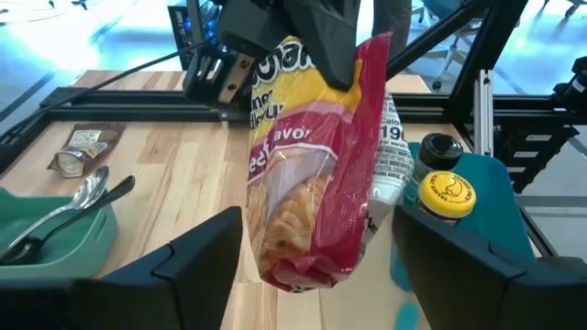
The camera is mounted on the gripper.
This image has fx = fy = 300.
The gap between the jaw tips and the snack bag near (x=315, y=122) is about 3.6 centimeters.
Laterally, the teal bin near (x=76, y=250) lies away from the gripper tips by 21.8 centimeters to the left.
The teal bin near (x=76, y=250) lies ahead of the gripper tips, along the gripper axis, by 13.7 centimeters.
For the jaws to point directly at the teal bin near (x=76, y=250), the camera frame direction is down.
